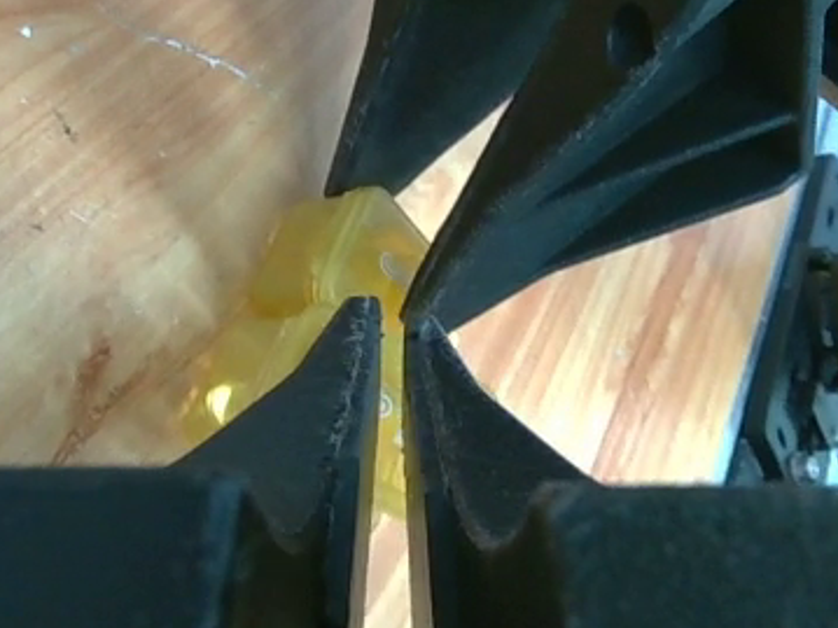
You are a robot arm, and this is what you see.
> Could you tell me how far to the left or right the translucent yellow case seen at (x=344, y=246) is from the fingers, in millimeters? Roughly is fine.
Left by 9 mm
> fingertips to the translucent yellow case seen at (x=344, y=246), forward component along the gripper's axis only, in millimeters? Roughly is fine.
24 mm
